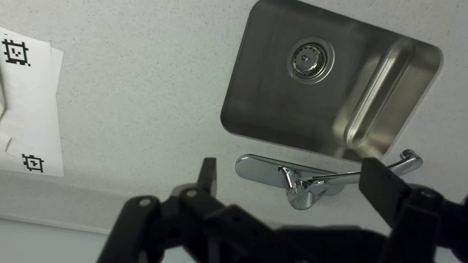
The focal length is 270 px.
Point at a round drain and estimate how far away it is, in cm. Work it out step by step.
Position in the image: (311, 57)
Opposite edges: (287, 60), (333, 60)
Apparent size = 333 − 287 = 46 px
Actual size ≈ 11.9 cm
Depth = focal length × actual size ÷ apparent size = 270 × 11.9 ÷ 46 = 69.8 cm
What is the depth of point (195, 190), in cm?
11.7
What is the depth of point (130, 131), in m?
0.539
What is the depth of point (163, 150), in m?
0.562
